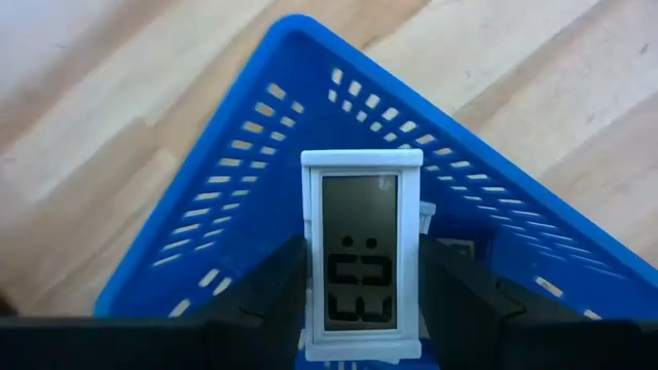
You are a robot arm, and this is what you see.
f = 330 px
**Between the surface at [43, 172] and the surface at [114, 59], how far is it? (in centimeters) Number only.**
6.3

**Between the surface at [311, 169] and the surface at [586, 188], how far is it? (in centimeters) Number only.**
13.0

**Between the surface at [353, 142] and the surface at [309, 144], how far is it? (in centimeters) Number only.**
1.9

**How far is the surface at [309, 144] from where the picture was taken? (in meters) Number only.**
0.146

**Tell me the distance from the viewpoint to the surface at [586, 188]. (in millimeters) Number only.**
147

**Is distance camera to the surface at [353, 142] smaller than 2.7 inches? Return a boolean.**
false

